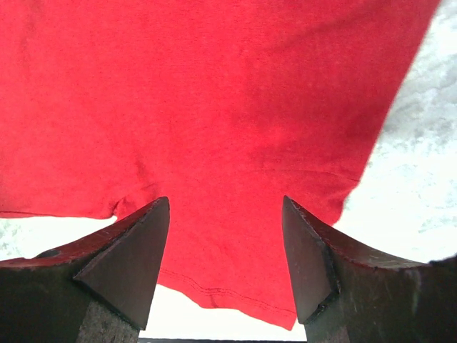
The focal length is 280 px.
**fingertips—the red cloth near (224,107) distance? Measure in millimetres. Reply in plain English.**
Distance from the claw tips to the red cloth is estimated at 82 mm.

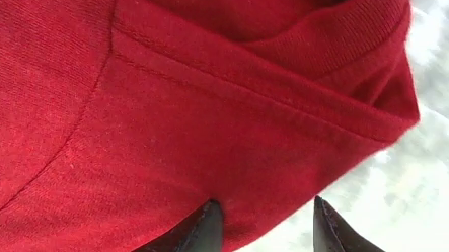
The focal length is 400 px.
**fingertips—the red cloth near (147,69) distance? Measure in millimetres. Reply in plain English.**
Distance from the claw tips to the red cloth is estimated at 65 mm.

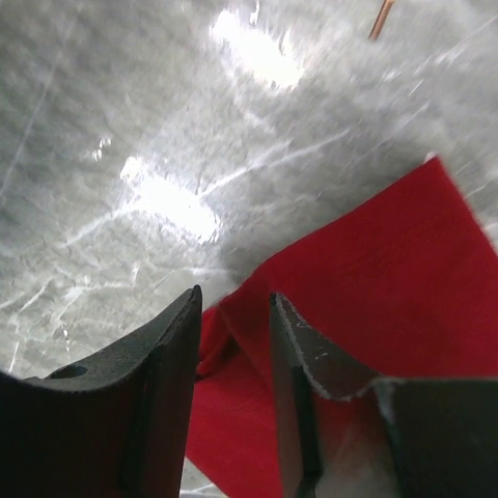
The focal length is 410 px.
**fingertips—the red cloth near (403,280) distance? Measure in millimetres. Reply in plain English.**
Distance from the claw tips to the red cloth is estimated at 70 mm.

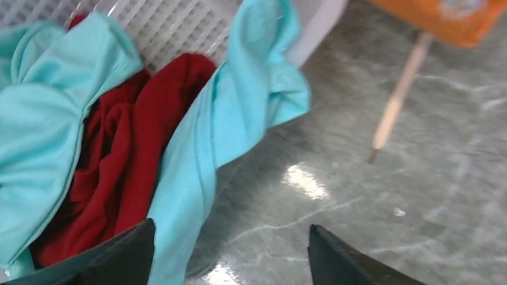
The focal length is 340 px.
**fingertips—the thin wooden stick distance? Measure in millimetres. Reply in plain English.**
Distance from the claw tips to the thin wooden stick is estimated at 260 mm.

